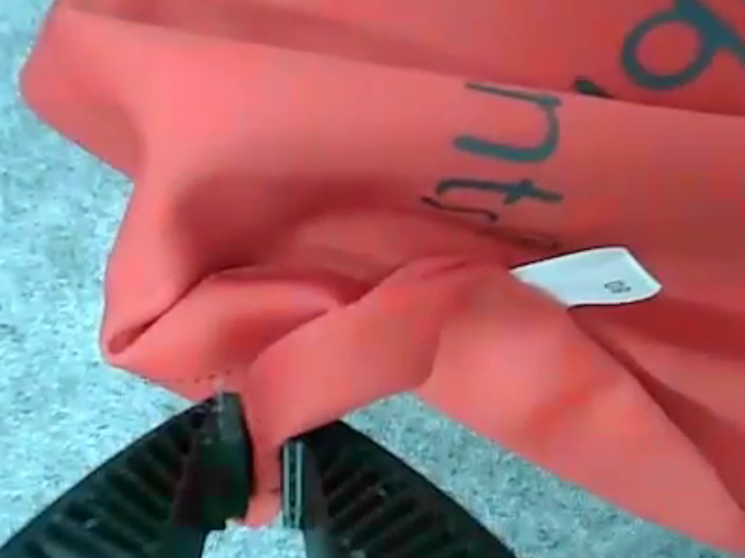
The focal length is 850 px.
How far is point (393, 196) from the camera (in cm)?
12.6
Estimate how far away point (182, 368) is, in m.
0.136
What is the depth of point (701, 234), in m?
0.127
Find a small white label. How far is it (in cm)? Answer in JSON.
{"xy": [602, 275], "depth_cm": 13.2}
